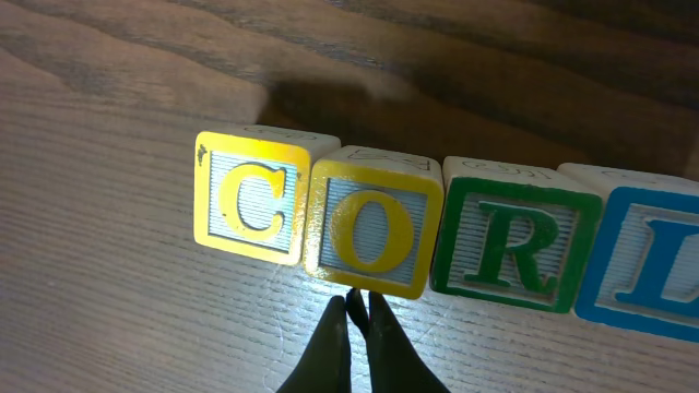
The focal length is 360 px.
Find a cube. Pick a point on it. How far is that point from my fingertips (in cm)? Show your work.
Where the fingertips would meet: pixel (345, 325), depth ≈ 9.5 cm
Cube: pixel (377, 191), depth ≈ 7.8 cm
Forward = object depth - fingertip depth = 7.8 - 9.5 = -1.7 cm
Right of the fingertips ≈ 0.7 cm
Down from the fingertips ≈ -3.6 cm
Total distance = √(forward² + right² + down²) = √((-1.7)² + 0.7² + (-3.6)²) = 4.0 cm
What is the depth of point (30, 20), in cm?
12.3
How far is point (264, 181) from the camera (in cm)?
8.4
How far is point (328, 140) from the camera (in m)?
0.094
